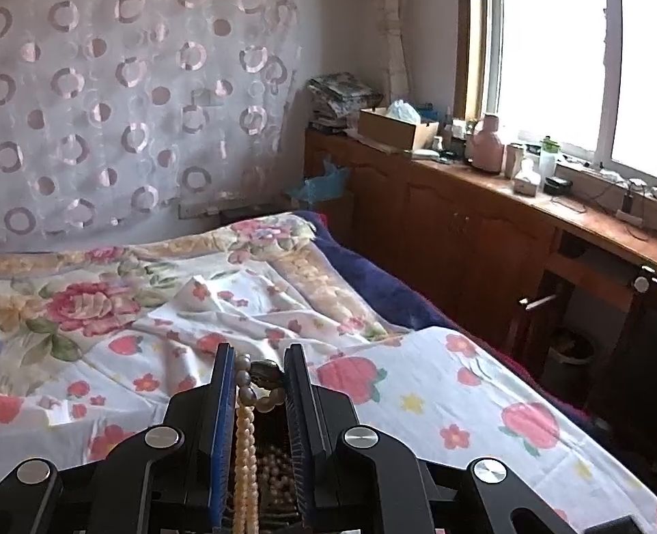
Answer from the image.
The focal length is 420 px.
range offset point (380,100) behind point (47,26) ... 87cm.
